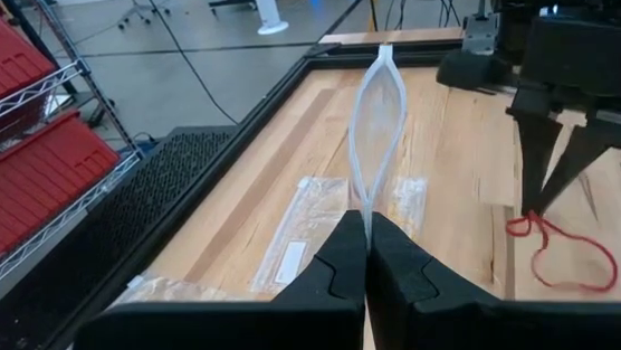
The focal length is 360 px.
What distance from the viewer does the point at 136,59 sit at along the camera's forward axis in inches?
147.54

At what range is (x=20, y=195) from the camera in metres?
1.074

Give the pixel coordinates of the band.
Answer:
(574,263)

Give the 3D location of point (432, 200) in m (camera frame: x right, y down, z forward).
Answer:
(0.132, 0.028, 0.383)

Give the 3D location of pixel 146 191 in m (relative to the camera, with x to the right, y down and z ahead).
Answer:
(-0.346, 0.035, 0.787)

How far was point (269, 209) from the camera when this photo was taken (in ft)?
1.422

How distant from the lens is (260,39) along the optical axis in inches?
134.13

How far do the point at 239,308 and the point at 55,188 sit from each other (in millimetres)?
1339

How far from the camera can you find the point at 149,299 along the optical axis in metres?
0.365

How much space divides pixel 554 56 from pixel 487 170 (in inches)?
8.81

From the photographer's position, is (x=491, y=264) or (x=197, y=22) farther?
(x=197, y=22)

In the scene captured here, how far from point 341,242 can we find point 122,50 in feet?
14.890

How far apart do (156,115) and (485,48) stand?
97.31 inches

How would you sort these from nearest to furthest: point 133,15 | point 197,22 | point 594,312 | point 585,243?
point 594,312 < point 585,243 < point 197,22 < point 133,15

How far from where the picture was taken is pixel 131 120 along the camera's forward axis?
2648 mm

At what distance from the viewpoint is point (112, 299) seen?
0.371 metres

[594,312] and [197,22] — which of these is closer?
[594,312]

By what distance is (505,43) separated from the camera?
56.1 cm
